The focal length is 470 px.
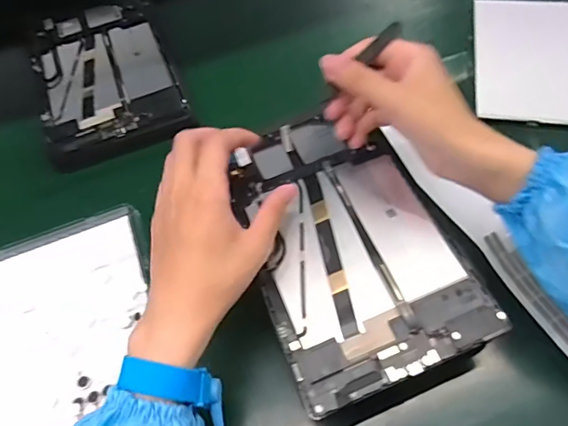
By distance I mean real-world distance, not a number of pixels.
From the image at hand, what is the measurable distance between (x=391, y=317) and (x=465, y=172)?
11.7 centimetres

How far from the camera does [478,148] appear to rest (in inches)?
12.60

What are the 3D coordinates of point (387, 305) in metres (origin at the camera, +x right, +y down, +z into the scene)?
(0.074, 0.066, 0.329)

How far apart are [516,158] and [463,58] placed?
241 mm

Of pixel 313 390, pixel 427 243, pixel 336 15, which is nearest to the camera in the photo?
pixel 313 390

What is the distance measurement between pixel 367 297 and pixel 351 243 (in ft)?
0.151

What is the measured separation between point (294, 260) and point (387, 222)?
80 millimetres

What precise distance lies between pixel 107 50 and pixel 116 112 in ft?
0.350

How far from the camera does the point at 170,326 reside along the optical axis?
290 mm

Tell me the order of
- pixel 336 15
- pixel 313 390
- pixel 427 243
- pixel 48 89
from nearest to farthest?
pixel 313 390
pixel 427 243
pixel 48 89
pixel 336 15

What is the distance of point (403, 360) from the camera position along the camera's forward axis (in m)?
0.306

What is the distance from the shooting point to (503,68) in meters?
0.572

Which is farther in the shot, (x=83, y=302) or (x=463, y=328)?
(x=83, y=302)

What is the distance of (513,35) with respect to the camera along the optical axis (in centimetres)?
55.8

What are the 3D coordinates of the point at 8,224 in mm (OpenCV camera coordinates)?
(-345, 15, 599)

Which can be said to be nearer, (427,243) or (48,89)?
(427,243)

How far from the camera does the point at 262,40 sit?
82.5 cm

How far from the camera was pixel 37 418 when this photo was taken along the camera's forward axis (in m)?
0.363

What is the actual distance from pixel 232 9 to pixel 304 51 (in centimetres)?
14.1

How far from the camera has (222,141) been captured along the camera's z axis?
0.327 meters

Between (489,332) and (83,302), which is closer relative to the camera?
(489,332)

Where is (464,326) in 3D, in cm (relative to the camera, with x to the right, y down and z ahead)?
(12.3, 7.8, 31.2)

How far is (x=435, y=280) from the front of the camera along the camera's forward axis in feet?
1.097
